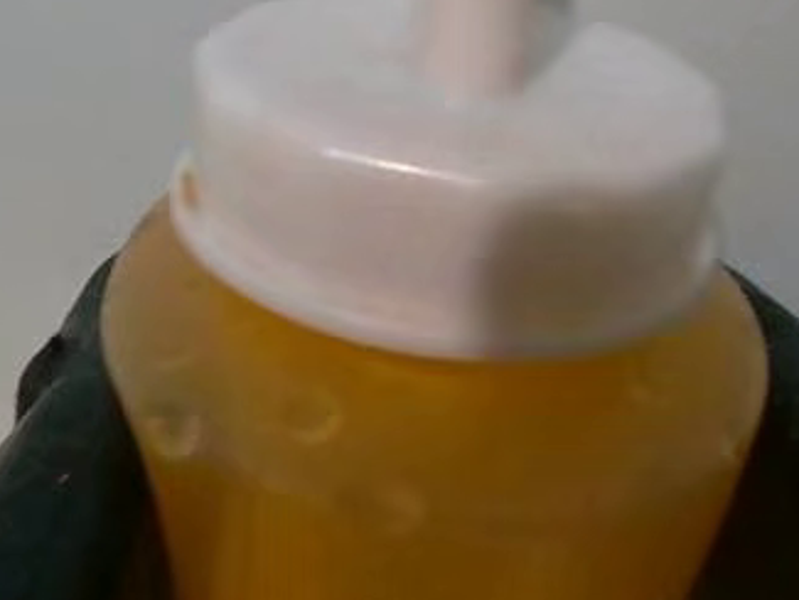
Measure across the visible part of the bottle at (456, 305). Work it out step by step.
True size: about 4.3 cm
Opposite edges: (107, 347), (722, 274)
Size in the image = sqrt((722 - 107)^2 + (347 - 274)^2) = 619 px
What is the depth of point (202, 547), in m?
0.063
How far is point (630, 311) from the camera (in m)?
0.062
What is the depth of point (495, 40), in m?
0.067
